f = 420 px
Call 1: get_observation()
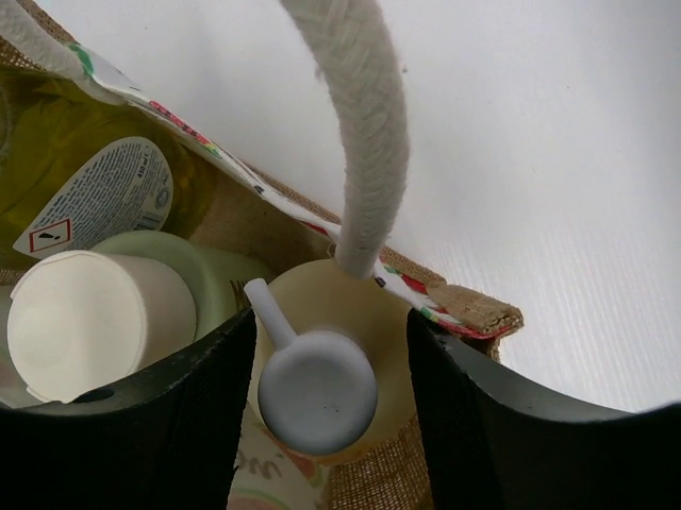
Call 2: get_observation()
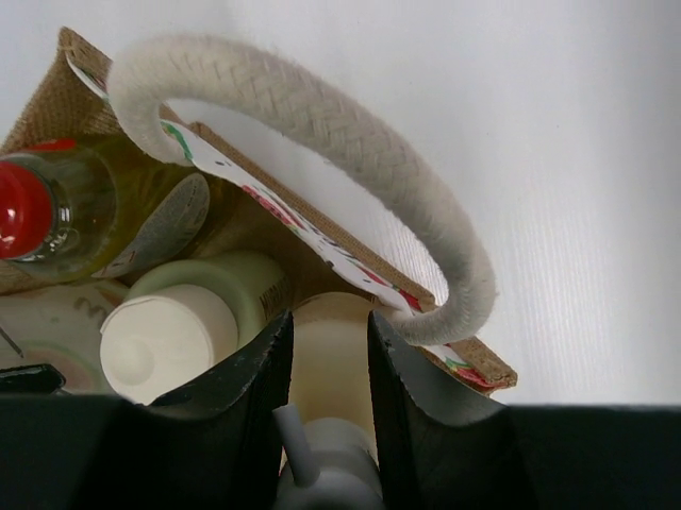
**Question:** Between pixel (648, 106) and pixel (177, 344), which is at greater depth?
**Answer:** pixel (648, 106)

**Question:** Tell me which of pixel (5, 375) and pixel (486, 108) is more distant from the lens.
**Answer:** pixel (486, 108)

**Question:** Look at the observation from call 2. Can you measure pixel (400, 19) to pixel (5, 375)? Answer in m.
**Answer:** roughly 0.310 m

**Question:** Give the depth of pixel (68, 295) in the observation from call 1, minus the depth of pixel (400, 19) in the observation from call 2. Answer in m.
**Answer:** -0.169 m

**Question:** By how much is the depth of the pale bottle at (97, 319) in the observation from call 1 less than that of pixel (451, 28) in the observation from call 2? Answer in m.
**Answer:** 0.171 m

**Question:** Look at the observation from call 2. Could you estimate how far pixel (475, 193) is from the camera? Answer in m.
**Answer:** roughly 0.308 m

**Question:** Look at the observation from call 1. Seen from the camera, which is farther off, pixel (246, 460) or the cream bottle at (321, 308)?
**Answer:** pixel (246, 460)

